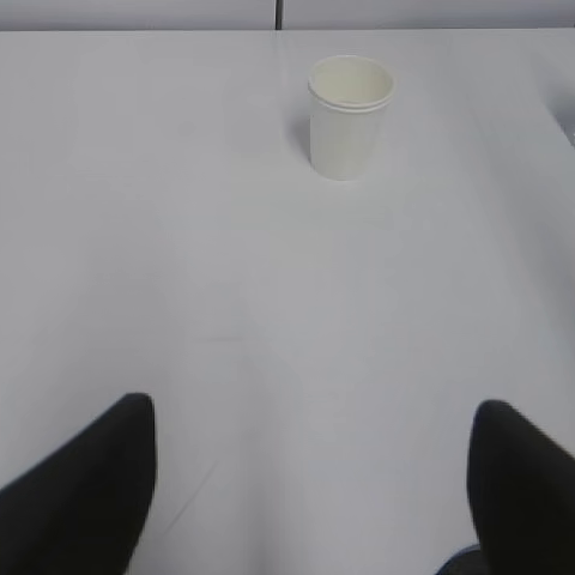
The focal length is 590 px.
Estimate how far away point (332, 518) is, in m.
0.332
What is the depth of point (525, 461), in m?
0.094
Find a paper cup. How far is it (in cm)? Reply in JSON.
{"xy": [351, 86], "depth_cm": 51.1}
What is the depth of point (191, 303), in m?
0.420
